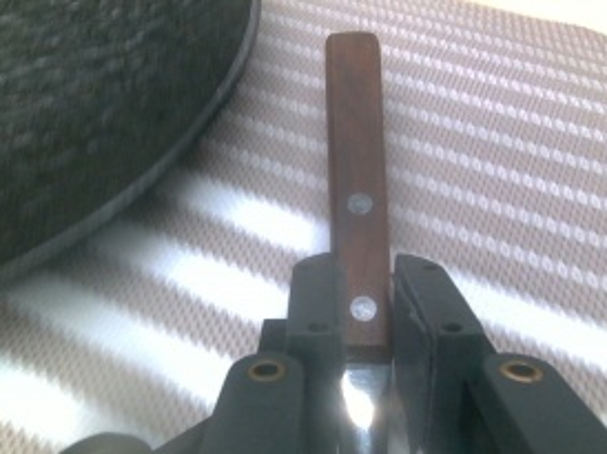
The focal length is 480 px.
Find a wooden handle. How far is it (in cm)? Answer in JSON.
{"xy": [351, 49], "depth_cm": 10.6}
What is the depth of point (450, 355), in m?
0.071
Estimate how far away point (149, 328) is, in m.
0.118
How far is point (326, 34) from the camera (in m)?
0.171
